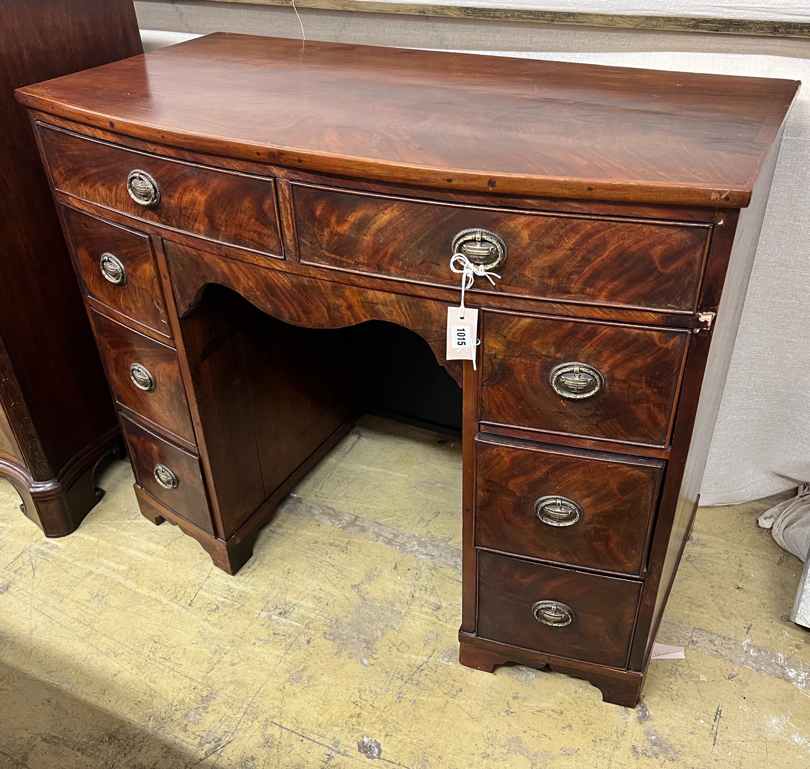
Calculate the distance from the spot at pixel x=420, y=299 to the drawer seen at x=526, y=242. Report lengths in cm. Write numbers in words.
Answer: fifteen centimetres
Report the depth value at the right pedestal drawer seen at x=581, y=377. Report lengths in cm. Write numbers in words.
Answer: one hundred thirty centimetres
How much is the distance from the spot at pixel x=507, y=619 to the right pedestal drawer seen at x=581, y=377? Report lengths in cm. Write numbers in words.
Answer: forty-two centimetres
